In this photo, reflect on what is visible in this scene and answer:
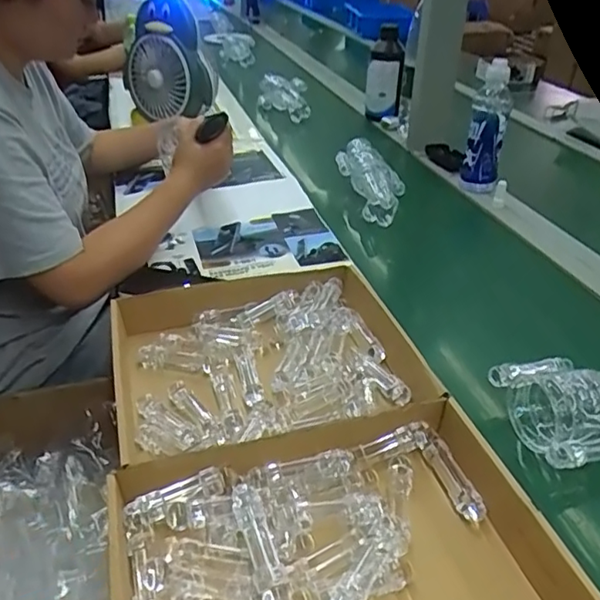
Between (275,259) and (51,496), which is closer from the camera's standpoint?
(51,496)

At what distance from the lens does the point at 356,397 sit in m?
0.61

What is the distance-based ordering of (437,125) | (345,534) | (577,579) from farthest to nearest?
(437,125) → (345,534) → (577,579)

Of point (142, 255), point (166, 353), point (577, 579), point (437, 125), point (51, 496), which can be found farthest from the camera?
point (437, 125)

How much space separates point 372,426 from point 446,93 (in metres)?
1.02

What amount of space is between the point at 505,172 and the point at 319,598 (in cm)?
142.4

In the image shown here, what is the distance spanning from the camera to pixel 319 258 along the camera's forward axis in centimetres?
90.6

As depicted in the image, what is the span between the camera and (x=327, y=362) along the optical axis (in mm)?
660

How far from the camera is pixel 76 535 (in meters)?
0.66

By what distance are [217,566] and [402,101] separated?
126.6cm

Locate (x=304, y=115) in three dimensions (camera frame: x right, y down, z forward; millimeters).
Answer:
(12, -511, 1626)

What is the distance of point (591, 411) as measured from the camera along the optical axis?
0.57 m

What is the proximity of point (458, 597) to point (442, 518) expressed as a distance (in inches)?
2.59

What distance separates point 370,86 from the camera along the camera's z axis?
4.937ft

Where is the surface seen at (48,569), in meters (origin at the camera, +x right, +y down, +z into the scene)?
(-0.262, 0.282, 0.614)

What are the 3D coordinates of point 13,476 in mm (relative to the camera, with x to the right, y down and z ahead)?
(-365, 225, 750)

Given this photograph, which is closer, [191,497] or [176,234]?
[191,497]

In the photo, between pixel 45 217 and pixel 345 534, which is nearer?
pixel 345 534

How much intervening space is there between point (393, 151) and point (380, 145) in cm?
3.9

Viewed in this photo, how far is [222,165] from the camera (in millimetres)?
975

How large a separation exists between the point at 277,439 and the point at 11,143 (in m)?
0.54

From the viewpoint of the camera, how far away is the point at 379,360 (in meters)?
0.67

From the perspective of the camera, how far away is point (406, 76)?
1407 millimetres
